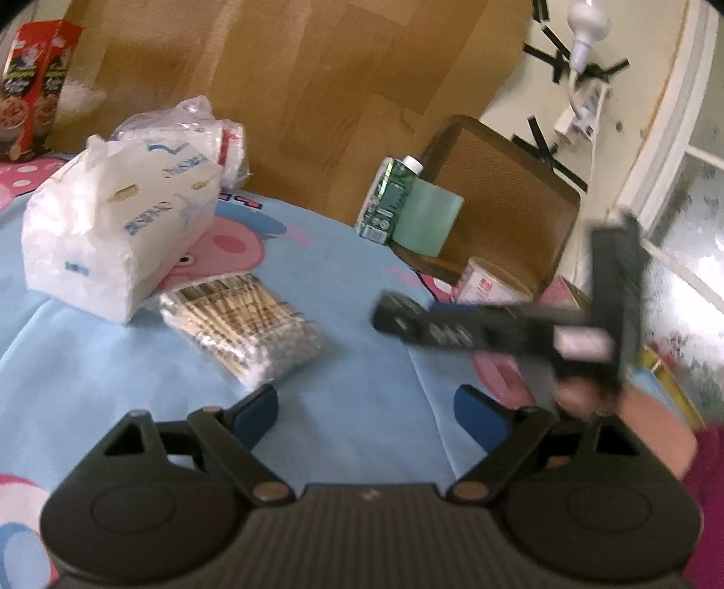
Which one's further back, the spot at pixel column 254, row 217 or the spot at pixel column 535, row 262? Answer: The spot at pixel column 535, row 262
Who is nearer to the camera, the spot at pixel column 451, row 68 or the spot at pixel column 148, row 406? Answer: The spot at pixel column 148, row 406
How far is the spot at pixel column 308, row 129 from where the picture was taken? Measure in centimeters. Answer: 43.8 centimetres
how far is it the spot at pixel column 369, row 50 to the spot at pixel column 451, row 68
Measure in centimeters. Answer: 12.7 centimetres
